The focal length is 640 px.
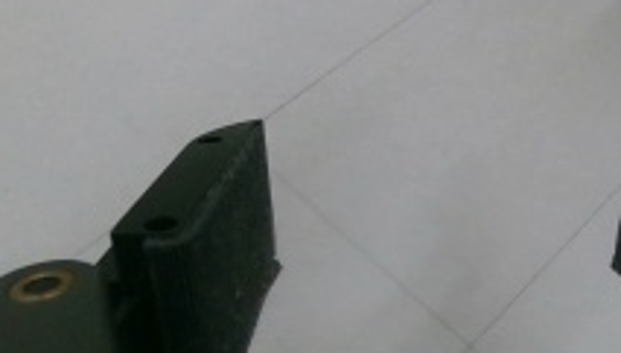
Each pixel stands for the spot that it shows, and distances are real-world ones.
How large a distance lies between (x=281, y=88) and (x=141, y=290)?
0.130 metres

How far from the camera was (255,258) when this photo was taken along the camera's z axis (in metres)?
0.106

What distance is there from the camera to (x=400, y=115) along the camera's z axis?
0.196 meters

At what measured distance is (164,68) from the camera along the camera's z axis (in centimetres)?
21.6

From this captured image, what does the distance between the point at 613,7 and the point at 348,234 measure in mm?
127

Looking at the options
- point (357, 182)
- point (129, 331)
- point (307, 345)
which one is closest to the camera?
point (129, 331)

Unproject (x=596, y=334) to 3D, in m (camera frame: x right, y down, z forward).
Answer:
(0.072, 0.040, 0.149)

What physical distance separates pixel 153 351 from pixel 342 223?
0.317 ft

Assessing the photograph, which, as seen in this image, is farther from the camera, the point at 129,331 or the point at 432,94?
the point at 432,94

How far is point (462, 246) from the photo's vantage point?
0.168 meters

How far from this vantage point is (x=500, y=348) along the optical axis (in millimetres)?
151

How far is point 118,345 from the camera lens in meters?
0.076

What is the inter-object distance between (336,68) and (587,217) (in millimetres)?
92

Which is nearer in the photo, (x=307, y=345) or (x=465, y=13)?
(x=307, y=345)

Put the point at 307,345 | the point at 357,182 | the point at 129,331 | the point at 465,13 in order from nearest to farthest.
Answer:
the point at 129,331 → the point at 307,345 → the point at 357,182 → the point at 465,13

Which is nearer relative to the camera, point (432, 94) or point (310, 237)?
point (310, 237)

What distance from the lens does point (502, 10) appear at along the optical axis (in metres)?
0.217

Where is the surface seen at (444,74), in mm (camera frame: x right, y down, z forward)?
(43, -33, 203)

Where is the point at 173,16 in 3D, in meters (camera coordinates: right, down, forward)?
(-0.045, -0.054, 0.230)

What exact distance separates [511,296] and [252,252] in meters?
0.084

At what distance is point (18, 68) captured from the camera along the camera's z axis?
0.222 metres

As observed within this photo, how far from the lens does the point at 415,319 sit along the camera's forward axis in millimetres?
158
